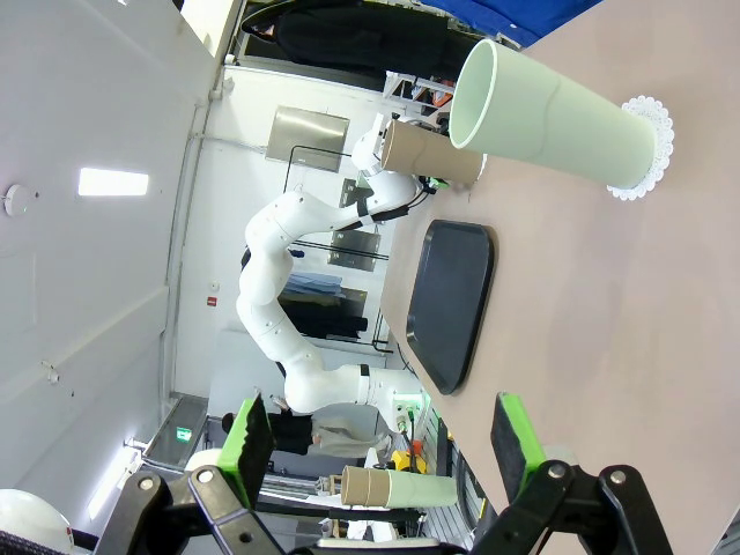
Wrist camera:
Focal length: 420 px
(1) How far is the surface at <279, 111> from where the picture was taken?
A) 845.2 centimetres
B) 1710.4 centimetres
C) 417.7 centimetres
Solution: C
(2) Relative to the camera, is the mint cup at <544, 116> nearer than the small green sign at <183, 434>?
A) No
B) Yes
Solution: B
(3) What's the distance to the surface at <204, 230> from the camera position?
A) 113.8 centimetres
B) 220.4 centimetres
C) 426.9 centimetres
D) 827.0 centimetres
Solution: C
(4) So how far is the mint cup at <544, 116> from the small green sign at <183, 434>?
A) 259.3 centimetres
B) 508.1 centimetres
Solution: B
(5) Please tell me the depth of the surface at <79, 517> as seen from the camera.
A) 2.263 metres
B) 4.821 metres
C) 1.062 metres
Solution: A
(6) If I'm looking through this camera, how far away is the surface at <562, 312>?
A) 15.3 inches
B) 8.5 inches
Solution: A
